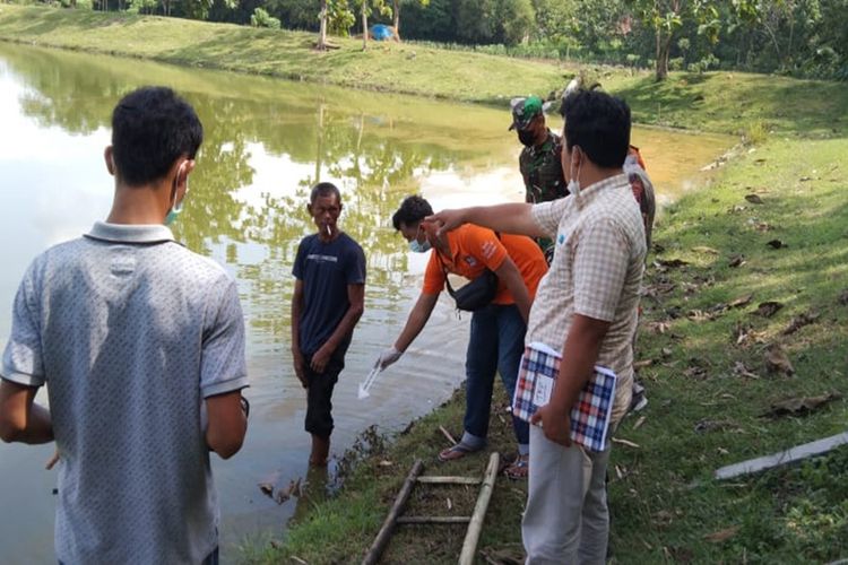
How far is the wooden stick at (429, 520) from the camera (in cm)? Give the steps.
Edge pixels: (397, 520), (470, 520)
Physical size: about 36.6 cm
Size in the image = 470 - 397 = 73 px
Focal length: about 810 px
Depth = focal length * physical size / size in the image = 810 * 36.6 / 73 = 406.1 cm
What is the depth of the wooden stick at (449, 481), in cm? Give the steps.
Edge pixels: (416, 479), (481, 481)
Physical size: about 36.2 cm
Size in the image = sqrt((481 - 416)^2 + (481 - 479)^2) = 65 px
Depth = focal length * physical size / size in the image = 810 * 36.2 / 65 = 451.1 cm
